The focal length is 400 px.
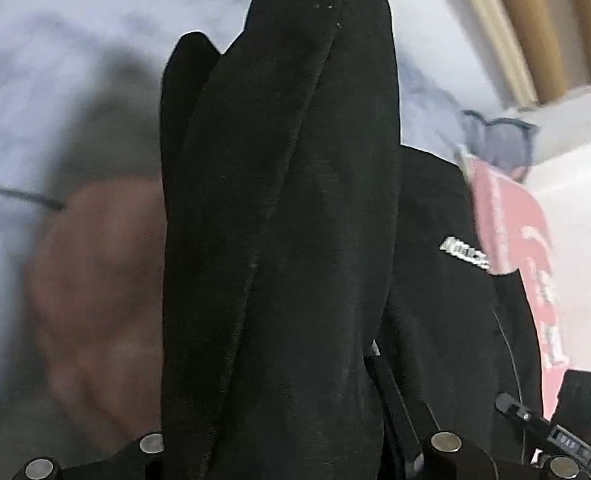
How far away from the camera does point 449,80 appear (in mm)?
900

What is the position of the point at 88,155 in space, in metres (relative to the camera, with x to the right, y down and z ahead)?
(-0.107, -0.045, 0.184)

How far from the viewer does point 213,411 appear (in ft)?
0.234

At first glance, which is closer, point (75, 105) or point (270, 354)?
point (270, 354)

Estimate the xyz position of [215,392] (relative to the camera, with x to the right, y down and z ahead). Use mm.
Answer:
(-16, 30, 73)

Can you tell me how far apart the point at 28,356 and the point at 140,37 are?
21.6 centimetres

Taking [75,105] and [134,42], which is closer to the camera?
[75,105]

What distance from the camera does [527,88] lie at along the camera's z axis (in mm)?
871

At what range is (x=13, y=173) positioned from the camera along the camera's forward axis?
0.481ft

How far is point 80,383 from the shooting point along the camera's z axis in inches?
5.68

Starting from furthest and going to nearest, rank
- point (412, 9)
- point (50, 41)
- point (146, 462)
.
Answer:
1. point (412, 9)
2. point (50, 41)
3. point (146, 462)

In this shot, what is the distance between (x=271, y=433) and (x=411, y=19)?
0.895m

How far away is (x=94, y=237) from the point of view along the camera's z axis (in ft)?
0.563

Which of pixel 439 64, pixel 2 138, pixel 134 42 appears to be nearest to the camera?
pixel 2 138

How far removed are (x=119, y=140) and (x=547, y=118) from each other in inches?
43.36

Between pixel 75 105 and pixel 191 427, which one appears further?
pixel 75 105

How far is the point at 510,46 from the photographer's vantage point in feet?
2.492

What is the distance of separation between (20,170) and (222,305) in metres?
0.140

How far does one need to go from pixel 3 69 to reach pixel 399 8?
2.610ft

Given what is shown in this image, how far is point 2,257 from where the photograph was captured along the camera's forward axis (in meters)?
0.132

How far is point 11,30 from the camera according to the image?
0.506ft

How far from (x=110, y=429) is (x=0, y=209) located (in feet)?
0.350

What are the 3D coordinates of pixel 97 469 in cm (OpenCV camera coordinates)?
(-4.4, 4.9, 6.9)
